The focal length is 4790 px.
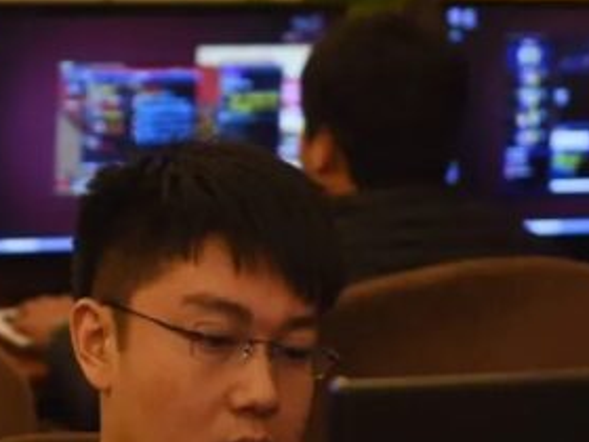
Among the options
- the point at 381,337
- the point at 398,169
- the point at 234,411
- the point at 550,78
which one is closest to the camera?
the point at 234,411

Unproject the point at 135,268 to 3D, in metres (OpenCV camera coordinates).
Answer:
(-0.11, 0.03, 3.29)

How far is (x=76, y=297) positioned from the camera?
345 centimetres

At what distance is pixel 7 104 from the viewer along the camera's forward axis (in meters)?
7.76

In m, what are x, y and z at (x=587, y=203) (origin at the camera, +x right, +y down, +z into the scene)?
(0.53, -0.03, 8.62)

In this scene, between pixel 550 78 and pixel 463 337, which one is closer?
pixel 463 337

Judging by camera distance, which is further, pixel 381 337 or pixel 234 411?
pixel 381 337

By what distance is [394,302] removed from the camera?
5430 mm

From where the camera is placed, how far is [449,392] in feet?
7.98

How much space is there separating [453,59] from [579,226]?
189cm

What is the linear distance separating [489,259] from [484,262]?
0.08 m

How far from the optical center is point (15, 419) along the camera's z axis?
16.9 feet

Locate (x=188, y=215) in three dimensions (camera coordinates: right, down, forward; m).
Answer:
(-0.07, 0.00, 3.28)

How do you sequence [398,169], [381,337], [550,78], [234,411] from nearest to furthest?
1. [234,411]
2. [381,337]
3. [398,169]
4. [550,78]

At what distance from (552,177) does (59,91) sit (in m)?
1.13

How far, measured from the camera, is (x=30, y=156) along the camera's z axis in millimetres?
7834

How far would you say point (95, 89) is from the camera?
784 cm

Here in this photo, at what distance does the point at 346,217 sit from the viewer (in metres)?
6.32

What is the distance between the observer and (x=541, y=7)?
8.41 m

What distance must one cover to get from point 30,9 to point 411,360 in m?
2.37

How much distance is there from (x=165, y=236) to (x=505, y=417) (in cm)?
85

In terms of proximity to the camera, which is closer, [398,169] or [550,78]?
[398,169]

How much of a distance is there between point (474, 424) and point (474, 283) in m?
3.14
